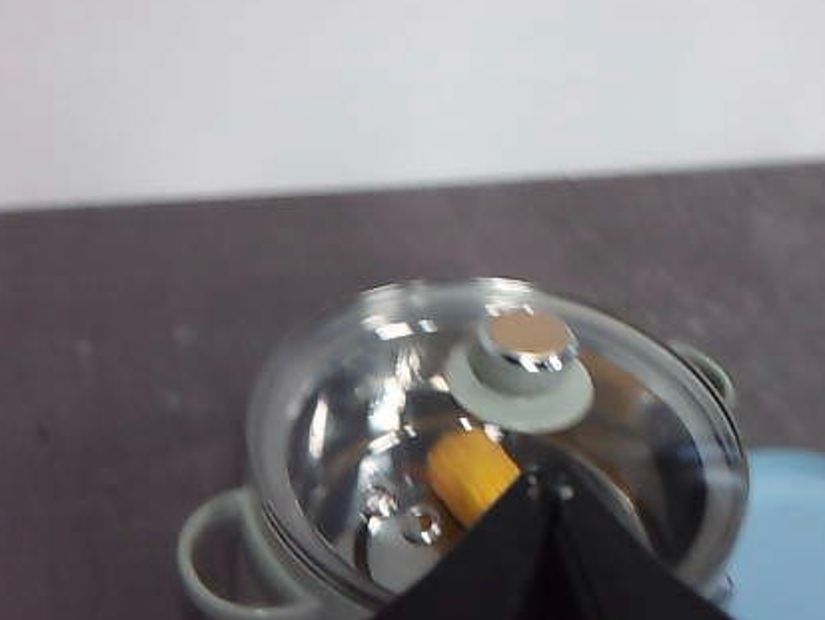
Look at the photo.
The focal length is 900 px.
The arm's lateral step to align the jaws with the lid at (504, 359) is 1.9 cm to the left.
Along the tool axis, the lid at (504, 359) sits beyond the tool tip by 24.6 cm.
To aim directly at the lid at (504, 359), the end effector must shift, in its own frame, down.
